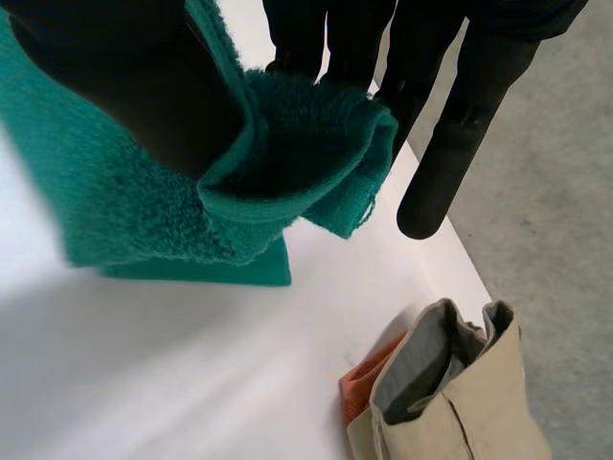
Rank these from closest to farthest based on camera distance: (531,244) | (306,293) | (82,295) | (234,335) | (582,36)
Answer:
(82,295), (234,335), (306,293), (582,36), (531,244)

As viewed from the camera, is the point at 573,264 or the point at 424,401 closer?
the point at 424,401

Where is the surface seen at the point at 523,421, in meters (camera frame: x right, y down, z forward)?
(0.169, 0.150, 0.287)

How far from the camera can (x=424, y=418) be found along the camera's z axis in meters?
0.244

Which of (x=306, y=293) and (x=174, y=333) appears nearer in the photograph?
(x=174, y=333)

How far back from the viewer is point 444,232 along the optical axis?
63.5 centimetres

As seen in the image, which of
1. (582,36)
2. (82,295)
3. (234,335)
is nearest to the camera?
(82,295)

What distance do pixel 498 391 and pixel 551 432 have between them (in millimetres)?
534

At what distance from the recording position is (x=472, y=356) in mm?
337

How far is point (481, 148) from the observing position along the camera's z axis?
1.986 ft

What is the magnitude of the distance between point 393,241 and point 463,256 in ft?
0.684

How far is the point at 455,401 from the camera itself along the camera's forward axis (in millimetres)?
257

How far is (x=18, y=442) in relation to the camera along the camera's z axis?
0.642 feet

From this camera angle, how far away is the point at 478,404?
0.870 ft

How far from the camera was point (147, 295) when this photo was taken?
0.267 meters

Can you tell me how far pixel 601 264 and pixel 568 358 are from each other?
0.172 meters

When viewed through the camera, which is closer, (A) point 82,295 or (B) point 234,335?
(A) point 82,295

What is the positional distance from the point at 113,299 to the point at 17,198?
8.7 cm

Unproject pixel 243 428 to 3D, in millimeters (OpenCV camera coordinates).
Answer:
(-43, 148, 274)

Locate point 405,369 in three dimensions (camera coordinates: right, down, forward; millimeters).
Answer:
(88, 122, 322)

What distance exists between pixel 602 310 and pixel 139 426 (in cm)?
64.1

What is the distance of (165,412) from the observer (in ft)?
0.804

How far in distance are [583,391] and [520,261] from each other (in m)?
0.233
